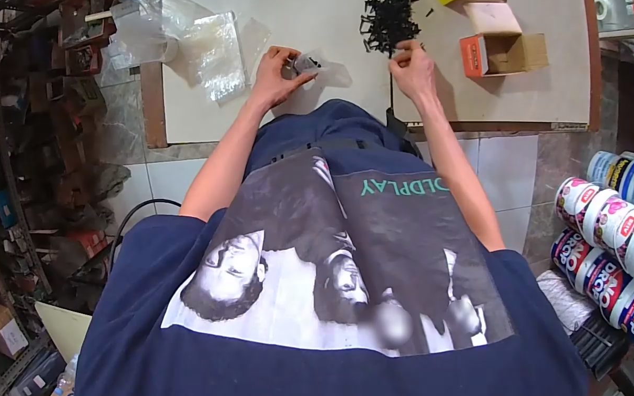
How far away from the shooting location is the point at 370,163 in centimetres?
33.2

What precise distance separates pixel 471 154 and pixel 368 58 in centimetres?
108.2

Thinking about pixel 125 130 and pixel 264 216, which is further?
pixel 125 130

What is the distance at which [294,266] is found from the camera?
0.221m

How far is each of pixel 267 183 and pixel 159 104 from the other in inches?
17.99

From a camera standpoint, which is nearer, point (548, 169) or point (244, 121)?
point (244, 121)

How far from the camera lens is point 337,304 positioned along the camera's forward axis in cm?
19.1

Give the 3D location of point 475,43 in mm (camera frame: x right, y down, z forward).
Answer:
(312, -288, 519)

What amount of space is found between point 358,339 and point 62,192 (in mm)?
1784

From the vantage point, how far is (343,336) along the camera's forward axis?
0.176m

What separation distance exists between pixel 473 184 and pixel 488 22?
1.147 ft

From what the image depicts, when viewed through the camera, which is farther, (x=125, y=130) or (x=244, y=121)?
(x=125, y=130)

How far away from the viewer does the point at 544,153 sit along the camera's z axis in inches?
55.85

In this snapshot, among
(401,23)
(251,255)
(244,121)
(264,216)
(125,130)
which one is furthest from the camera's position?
(125,130)

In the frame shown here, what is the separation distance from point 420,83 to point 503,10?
288mm

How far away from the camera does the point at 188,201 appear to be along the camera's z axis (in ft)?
1.272

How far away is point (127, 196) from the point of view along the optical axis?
56.35 inches

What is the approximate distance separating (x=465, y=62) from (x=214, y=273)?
0.619 m

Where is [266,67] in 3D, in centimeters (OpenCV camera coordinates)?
(-8.8, -22.9, 53.2)

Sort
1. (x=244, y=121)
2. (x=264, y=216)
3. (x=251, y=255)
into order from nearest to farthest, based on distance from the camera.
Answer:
1. (x=251, y=255)
2. (x=264, y=216)
3. (x=244, y=121)

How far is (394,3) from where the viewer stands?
1.790ft

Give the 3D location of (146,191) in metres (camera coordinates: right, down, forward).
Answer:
(-0.834, -0.014, 1.434)

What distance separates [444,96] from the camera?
615mm
